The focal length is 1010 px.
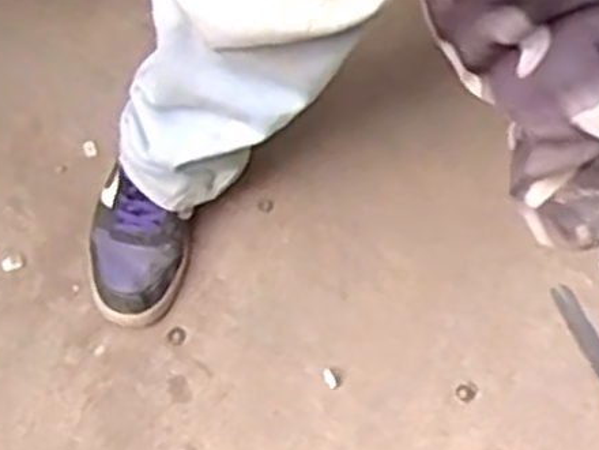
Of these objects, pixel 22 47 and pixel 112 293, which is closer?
pixel 112 293

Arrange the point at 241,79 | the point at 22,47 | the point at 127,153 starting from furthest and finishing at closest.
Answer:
the point at 22,47 > the point at 127,153 > the point at 241,79

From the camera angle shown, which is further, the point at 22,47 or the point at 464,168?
the point at 22,47

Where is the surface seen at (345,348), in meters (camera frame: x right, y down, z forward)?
(0.048, 0.129, 1.057)

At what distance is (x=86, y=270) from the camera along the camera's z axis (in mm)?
1104

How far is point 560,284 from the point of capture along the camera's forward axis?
1099 mm

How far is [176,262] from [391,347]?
0.795 ft

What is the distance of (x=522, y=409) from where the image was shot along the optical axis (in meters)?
1.037

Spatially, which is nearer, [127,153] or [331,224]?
[127,153]

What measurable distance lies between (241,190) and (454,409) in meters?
0.327

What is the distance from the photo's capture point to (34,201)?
3.783ft

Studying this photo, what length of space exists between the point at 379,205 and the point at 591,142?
770 millimetres

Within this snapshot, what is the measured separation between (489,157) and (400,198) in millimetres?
106

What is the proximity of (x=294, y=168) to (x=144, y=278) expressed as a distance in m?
0.223

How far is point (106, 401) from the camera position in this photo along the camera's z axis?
3.363 feet

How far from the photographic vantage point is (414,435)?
1.014m

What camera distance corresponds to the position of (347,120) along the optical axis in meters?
1.161

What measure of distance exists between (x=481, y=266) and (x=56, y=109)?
20.95 inches

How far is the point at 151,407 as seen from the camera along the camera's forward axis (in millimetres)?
1021

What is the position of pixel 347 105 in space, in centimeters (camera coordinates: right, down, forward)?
(5.4, -13.5, 115.9)

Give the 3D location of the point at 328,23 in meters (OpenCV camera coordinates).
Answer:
(0.021, -0.146, 0.746)

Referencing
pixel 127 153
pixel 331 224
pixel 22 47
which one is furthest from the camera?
pixel 22 47

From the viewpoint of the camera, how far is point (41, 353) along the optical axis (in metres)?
1.050
